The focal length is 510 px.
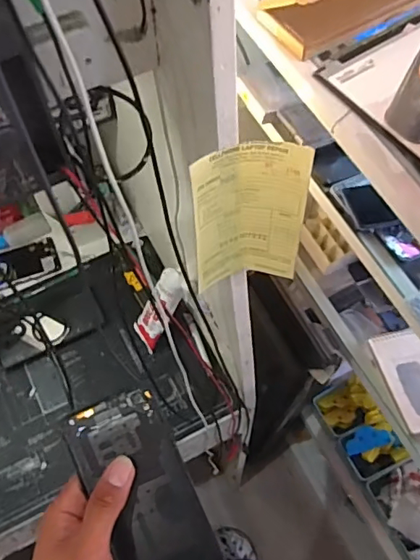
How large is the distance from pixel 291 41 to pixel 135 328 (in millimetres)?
431

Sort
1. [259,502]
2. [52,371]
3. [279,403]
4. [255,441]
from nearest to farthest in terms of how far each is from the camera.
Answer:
[52,371]
[279,403]
[255,441]
[259,502]

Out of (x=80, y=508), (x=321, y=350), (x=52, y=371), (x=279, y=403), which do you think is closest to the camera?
(x=80, y=508)

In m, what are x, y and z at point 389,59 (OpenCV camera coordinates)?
(0.210, -0.255, 0.629)

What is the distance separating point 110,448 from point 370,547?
44.80 inches

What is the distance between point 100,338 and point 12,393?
147 millimetres

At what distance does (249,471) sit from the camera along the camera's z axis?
1.260 metres

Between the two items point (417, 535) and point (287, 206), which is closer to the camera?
point (287, 206)

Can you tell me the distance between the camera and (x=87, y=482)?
0.363 metres

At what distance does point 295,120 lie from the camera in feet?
2.677

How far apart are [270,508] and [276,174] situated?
1.144m

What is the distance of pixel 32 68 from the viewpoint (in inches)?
14.13

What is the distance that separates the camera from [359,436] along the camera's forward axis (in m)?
1.059

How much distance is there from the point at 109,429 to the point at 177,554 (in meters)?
0.100

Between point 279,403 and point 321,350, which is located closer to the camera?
point 321,350

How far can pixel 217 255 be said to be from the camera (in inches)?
18.67

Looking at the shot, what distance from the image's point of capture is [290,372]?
0.917 m

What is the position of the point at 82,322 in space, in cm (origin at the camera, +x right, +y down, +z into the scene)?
(-19.6, 6.9, 78.8)

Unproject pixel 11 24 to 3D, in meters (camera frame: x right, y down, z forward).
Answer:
(-0.122, -0.155, 0.331)

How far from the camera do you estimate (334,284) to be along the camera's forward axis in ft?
3.932

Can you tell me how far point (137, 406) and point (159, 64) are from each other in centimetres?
27.7

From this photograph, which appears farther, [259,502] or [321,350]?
[259,502]

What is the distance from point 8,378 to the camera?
74.3 centimetres
